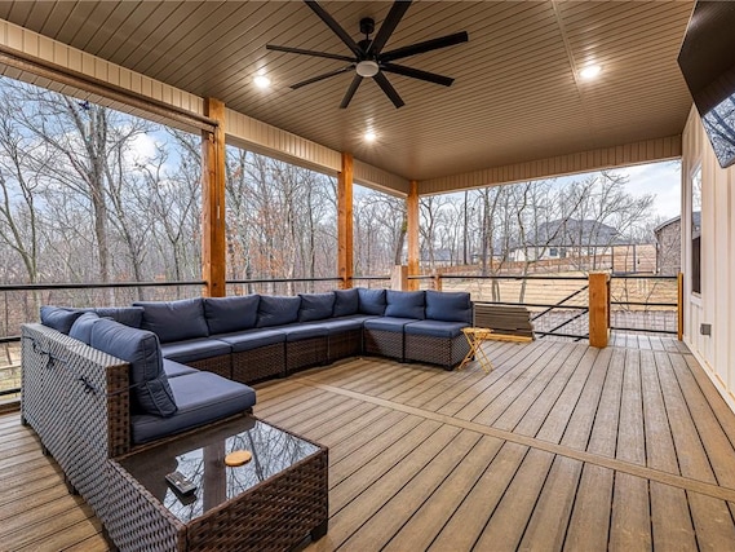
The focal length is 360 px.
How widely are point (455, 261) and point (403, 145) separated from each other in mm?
5942

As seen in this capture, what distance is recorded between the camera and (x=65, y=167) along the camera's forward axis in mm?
5115

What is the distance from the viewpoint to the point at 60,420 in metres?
1.99

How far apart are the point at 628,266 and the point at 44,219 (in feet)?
37.5

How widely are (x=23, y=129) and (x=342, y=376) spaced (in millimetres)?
5357

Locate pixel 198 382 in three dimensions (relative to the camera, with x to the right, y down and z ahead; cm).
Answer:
(-103, 64, 213)

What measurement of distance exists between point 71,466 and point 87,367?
0.64 metres

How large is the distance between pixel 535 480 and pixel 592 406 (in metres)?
1.43

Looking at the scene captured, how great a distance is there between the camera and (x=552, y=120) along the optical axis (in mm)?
5097

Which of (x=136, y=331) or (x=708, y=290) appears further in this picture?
(x=708, y=290)

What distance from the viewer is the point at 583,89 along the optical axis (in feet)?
13.7

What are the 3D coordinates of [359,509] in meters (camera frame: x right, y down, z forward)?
(-0.04, 1.13, 1.72)

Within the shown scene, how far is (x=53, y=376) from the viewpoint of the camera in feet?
6.80

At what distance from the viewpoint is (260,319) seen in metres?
4.19

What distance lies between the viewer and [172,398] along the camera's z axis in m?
1.69

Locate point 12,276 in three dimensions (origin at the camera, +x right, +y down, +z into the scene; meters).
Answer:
(-4.62, 0.00, 4.54)

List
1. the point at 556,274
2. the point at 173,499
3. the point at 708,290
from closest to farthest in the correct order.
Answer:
1. the point at 173,499
2. the point at 708,290
3. the point at 556,274

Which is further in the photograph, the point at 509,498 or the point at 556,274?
the point at 556,274

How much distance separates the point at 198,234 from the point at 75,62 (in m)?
3.74

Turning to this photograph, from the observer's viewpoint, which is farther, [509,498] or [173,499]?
[509,498]

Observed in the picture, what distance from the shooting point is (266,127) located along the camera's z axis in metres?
5.11

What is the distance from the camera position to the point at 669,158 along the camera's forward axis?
5.75 metres

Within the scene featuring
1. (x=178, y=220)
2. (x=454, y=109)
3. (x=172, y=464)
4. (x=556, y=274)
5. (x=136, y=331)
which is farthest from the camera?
(x=556, y=274)
